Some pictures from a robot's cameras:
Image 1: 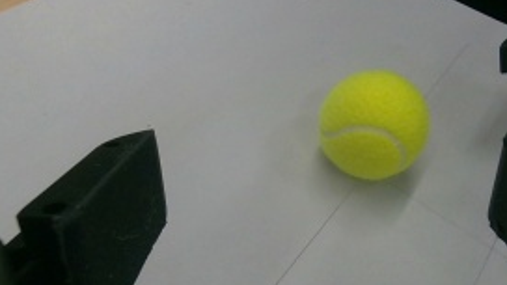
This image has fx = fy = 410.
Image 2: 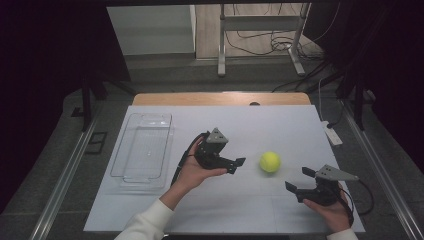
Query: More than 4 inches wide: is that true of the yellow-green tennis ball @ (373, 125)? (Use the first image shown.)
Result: no
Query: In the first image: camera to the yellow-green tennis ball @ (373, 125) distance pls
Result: 8.7 inches
